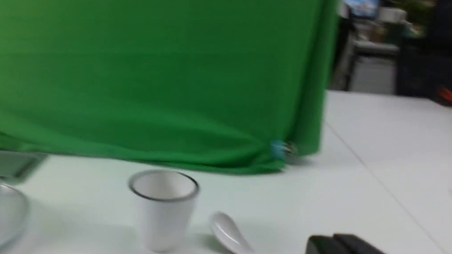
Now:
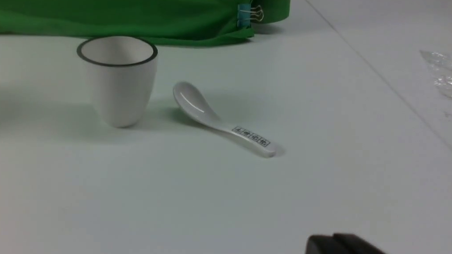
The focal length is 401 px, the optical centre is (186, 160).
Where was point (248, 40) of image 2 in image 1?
[280, 170]
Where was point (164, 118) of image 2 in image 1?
[199, 245]
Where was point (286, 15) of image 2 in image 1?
[317, 149]
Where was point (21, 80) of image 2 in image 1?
[73, 200]
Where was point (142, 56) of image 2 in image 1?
[185, 192]
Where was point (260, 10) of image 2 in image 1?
[291, 145]
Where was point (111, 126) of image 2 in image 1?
[150, 251]
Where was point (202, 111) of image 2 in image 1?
[236, 242]
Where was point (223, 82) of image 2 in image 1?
[257, 212]
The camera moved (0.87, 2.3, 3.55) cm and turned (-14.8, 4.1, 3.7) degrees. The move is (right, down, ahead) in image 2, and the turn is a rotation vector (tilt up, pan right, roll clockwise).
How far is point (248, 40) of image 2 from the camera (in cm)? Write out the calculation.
Same point in image 1: (280, 170)
Lens distortion: small
With the camera's turn undone = (280, 170) rotated by (14.8, -4.1, -3.7) degrees = (249, 60)
Shift in y = 60 - 40 = 20 px
Pixels from centre = 60 - 160 = -100 px
Depth = (focal length * move down - pixels from centre * move ahead) / shift = (401 * 2.3 - (-100) * 3.55) / 20 = (922.3 - (-355)) / 20 = 1277.3 / 20 = 63.9 cm
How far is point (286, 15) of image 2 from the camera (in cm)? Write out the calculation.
Same point in image 1: (317, 149)
Lens distortion: small
With the camera's turn undone = (317, 149) rotated by (14.8, -4.1, -3.7) degrees = (286, 36)
Shift in y = 36 - 15 = 21 px
Pixels from centre = 36 - 160 = -124 px
Depth = (focal length * move down - pixels from centre * move ahead) / shift = (401 * 2.3 - (-124) * 3.55) / 21 = (922.3 - (-440.2)) / 21 = 1362.5 / 21 = 64.9 cm
